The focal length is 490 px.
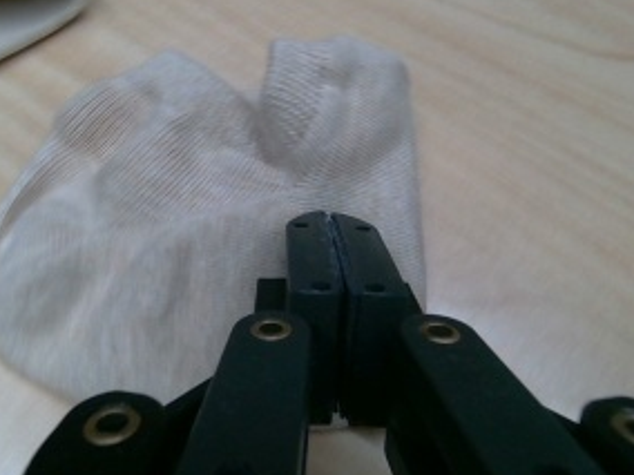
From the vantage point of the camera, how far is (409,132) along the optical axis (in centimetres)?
13.3

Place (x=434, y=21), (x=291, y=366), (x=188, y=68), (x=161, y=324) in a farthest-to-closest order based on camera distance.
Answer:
(x=434, y=21) → (x=188, y=68) → (x=161, y=324) → (x=291, y=366)

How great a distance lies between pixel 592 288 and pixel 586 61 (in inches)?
3.06

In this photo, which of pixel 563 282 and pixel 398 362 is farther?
pixel 563 282

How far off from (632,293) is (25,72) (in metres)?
0.17

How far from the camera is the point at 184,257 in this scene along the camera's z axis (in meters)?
0.09

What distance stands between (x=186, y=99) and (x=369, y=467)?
8.6 centimetres

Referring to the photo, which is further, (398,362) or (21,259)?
(21,259)

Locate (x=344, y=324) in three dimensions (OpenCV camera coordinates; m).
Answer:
(0.004, 0.014, 0.078)

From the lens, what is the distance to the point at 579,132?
14.4 cm

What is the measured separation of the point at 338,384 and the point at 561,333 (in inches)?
2.58

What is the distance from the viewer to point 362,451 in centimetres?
10.0

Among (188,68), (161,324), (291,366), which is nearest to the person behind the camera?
(291,366)

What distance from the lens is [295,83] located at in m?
0.11

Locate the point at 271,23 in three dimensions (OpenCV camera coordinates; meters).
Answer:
(-0.014, -0.066, 0.149)

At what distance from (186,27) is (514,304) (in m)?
0.12

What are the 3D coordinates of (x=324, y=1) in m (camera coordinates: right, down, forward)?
(0.002, -0.076, 0.156)

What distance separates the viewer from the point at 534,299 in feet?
0.39

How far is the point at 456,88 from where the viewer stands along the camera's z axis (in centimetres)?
14.6

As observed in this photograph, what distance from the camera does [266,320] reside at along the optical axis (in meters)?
0.07

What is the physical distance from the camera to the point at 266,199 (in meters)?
0.10

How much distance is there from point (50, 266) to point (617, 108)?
16.0 cm
